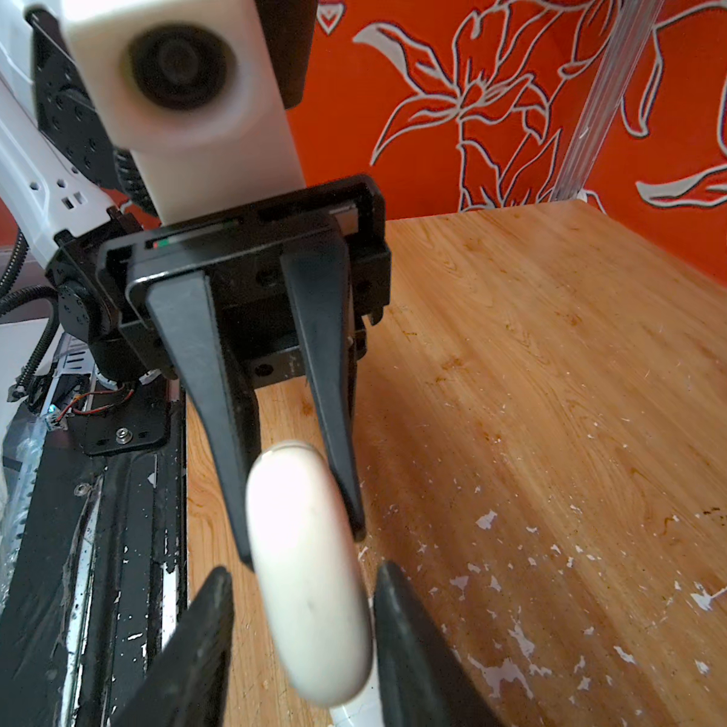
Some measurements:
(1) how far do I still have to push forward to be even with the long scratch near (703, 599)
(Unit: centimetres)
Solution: about 11.3 centimetres
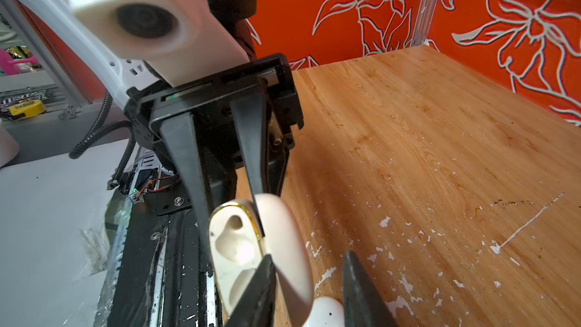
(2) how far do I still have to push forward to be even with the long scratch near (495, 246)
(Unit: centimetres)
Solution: about 14.5 centimetres
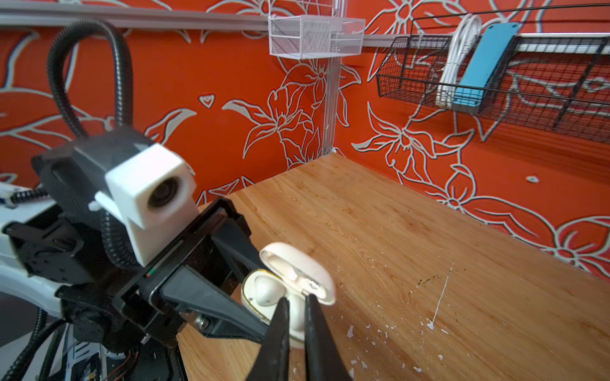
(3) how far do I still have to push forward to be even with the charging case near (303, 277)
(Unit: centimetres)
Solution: about 3.2 centimetres
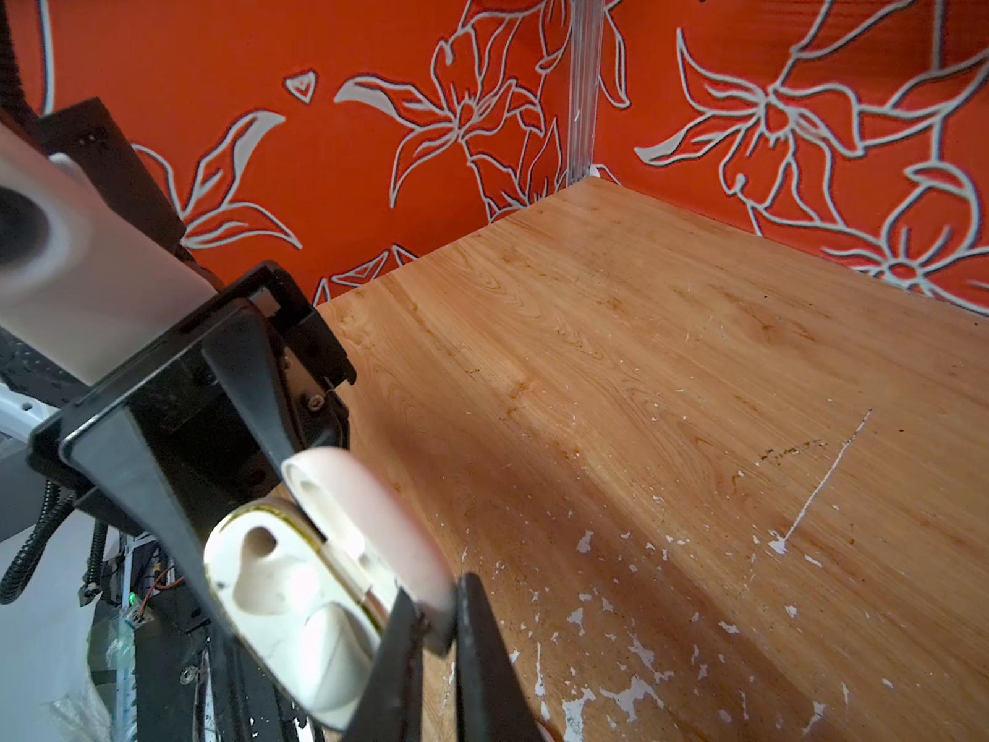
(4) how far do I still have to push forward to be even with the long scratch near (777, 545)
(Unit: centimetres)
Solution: about 15.8 centimetres
